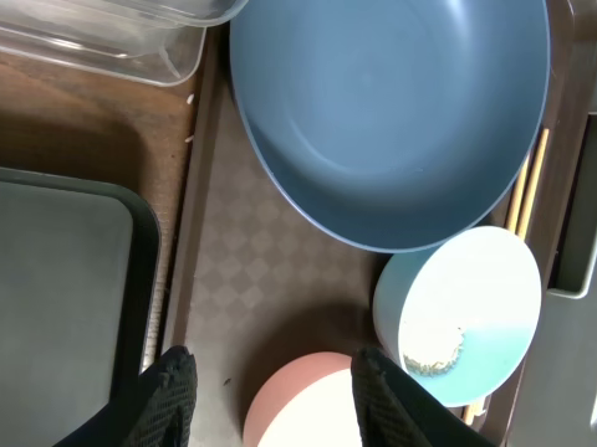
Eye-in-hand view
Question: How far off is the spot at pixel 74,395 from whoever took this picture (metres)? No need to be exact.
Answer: ~0.21 m

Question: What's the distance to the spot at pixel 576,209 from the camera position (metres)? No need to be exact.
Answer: ~0.35 m

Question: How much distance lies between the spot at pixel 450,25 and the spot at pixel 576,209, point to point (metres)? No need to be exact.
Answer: ~0.19 m

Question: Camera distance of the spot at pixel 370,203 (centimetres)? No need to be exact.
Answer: ~26 cm

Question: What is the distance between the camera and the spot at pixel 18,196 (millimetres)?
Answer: ~186 mm

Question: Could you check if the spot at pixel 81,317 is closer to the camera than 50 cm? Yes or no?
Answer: Yes

